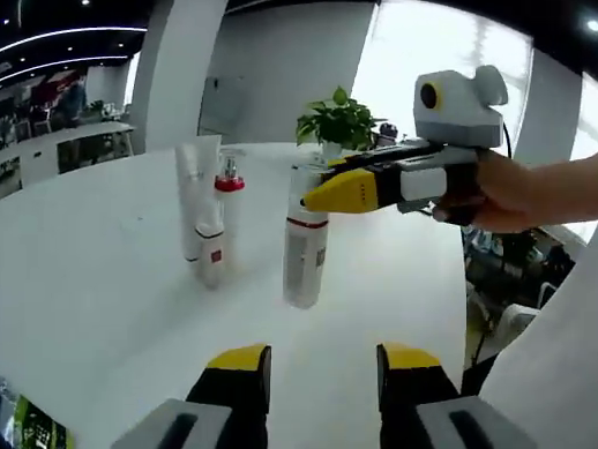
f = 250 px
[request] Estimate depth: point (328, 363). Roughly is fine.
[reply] approx. 23 centimeters
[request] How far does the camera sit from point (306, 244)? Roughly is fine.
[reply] approx. 18 centimeters
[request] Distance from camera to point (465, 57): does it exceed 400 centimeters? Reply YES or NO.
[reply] NO
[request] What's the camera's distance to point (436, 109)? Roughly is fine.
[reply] approx. 16 centimeters
